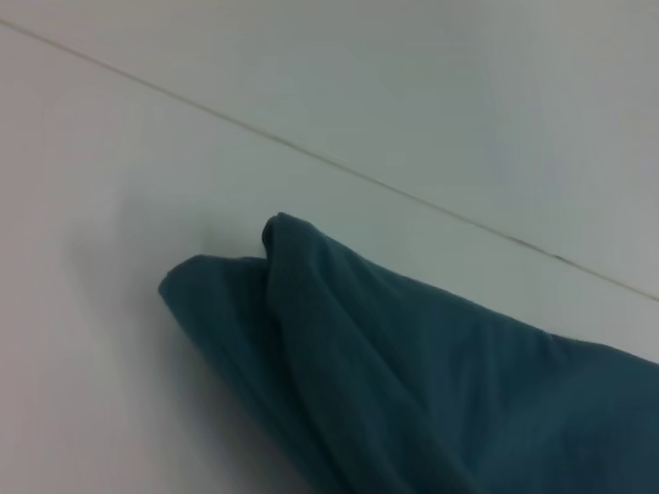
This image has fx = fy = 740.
Input: What is the range offset of the point at 596,228 behind the point at 618,488, in mm?
Output: Approx. 137 mm
Input: distance from camera to the point at 170,437, in mm?
Output: Approx. 209 mm
Input: Depth estimate for the point at 531,247, please. I need it in mm.
Output: Approx. 387 mm
